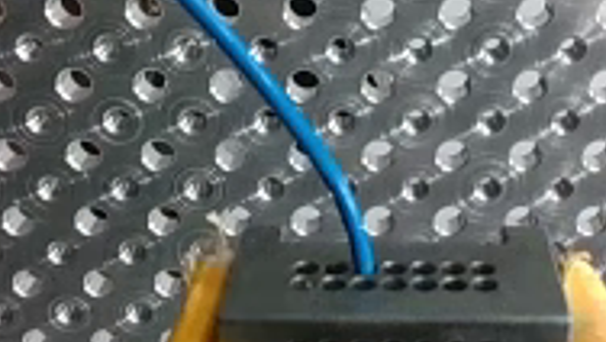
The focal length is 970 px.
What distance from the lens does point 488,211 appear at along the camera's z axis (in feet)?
0.879

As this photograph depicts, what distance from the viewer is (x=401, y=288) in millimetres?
116

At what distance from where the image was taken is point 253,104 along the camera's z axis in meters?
0.259

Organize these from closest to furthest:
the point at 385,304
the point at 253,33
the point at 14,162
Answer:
the point at 385,304 → the point at 253,33 → the point at 14,162

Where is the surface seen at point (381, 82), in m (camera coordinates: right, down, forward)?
(0.021, -0.023, 0.255)

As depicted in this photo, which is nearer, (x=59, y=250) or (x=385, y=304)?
(x=385, y=304)

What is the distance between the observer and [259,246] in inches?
4.90

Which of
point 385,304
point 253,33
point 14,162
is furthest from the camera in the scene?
point 14,162

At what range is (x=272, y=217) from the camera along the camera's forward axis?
27.3 cm

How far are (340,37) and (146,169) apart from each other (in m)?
0.065

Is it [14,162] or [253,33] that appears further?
[14,162]

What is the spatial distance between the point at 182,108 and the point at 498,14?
8.7 cm

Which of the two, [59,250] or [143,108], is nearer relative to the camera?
[143,108]

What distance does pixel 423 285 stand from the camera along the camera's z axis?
115mm

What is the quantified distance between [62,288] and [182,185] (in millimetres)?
49

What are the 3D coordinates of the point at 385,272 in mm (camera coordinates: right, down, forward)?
(10, 12, 118)

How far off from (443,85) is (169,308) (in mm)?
104

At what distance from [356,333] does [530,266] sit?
2.4 cm

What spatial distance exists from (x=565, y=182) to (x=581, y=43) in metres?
0.040

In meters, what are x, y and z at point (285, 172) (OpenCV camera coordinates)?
(-0.005, 0.000, 0.267)

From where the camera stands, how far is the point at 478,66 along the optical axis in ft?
0.822

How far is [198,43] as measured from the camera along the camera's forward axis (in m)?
0.254

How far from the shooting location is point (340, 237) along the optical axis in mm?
274
